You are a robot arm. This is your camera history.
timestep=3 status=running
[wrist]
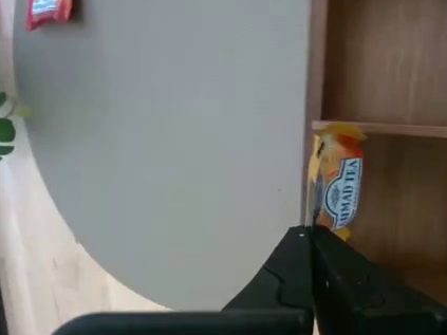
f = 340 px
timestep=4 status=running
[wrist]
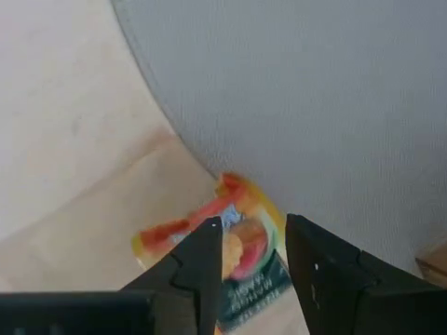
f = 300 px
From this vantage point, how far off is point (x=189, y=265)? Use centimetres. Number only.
6.7

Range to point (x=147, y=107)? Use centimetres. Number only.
13.2

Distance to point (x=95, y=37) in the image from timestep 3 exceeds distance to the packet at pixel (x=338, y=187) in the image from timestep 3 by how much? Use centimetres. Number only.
19.9

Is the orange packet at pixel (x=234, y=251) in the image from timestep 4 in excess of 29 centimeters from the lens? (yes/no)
No

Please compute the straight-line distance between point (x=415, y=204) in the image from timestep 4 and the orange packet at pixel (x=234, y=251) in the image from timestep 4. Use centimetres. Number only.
10.3

